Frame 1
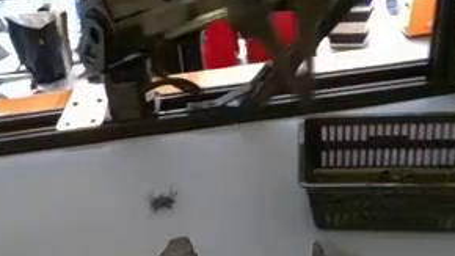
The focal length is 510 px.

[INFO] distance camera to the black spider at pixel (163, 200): 0.461 metres
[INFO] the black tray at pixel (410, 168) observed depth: 0.468 metres
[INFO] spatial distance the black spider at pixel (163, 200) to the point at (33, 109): 0.282 metres
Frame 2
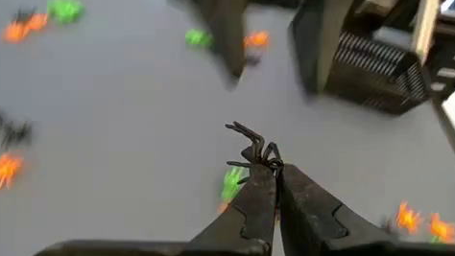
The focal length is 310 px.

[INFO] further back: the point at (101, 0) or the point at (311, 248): the point at (101, 0)
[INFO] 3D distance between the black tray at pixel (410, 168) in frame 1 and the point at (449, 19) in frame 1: 0.188 metres
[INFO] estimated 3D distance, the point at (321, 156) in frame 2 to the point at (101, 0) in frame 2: 0.392 metres
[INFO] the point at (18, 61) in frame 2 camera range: 0.372 metres
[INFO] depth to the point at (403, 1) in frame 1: 3.159 metres
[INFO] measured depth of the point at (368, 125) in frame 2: 0.418 metres
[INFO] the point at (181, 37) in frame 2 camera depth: 0.454 metres
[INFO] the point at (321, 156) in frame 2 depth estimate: 0.370 metres
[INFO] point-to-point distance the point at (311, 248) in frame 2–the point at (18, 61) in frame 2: 0.421 metres
